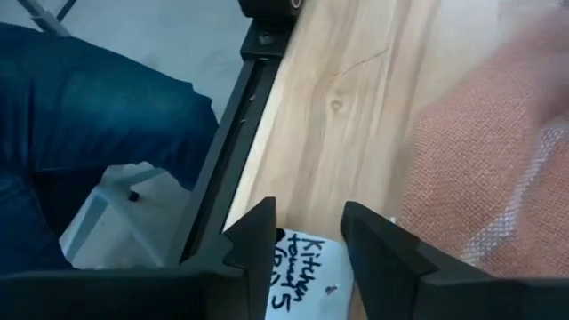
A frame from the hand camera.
farther from camera: the spot at pixel (380, 111) or the handwritten label at (300, 273)?

spot at pixel (380, 111)

what is distance of the spot at pixel (472, 20) to the camera
I need it in cm. A rough figure will do.

13

How do the spot at pixel (67, 196) and the spot at pixel (284, 36) compare, which is closer to the camera?

spot at pixel (284, 36)

farther from camera: the spot at pixel (191, 28) than the spot at pixel (230, 157)?

yes

I'd like the distance from the camera to the spot at pixel (116, 164). I need it in cm. A rough figure will do.

57

Give me the direct distance from the spot at pixel (116, 164) to the handwritten label at (300, 273). I need it in cm. A rough figure will do.

58

